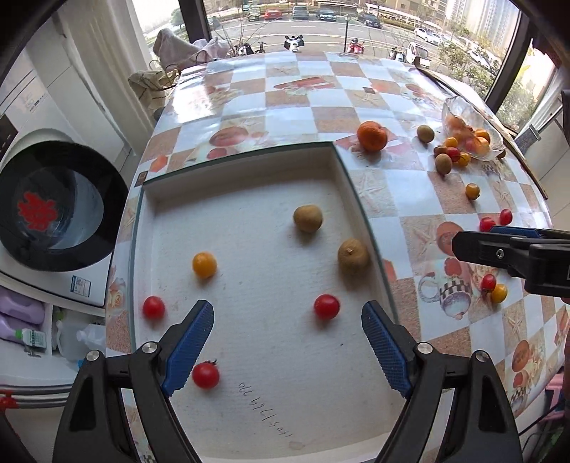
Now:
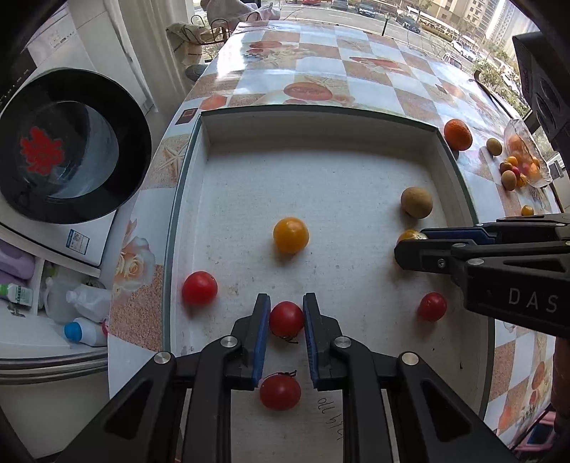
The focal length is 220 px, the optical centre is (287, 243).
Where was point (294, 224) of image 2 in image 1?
[201, 258]
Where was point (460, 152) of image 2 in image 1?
[380, 151]
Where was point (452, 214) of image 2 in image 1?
[353, 219]
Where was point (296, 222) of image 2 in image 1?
[204, 256]
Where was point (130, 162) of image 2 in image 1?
[114, 211]
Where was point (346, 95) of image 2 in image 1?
[261, 131]
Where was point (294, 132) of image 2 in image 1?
[210, 182]
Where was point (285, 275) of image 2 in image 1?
[205, 293]
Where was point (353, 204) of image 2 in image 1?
[253, 232]
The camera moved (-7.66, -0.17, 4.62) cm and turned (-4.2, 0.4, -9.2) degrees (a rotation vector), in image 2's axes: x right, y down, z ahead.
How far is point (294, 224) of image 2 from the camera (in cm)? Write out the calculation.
Match in image 1: (201, 258)
Lens distortion: small
Without the rotation = (201, 258) rotated by (4.2, -0.4, 9.2) degrees = (199, 228)
Shift in x = 199 - 294 = -95 px
Pixels from centre = 199 - 287 = -88 px
Depth = (focal length * move right - pixels from centre * move ahead) / shift = (220 * (-7.66) - (-88) * 4.62) / (-95) = (-1685.2 - (-406.56)) / (-95) = -1278.64 / (-95) = 13.5 cm
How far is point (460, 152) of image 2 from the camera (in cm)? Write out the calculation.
Match in image 1: (380, 151)
Lens distortion: too large to triangulate
Depth ≈ 18.6 cm
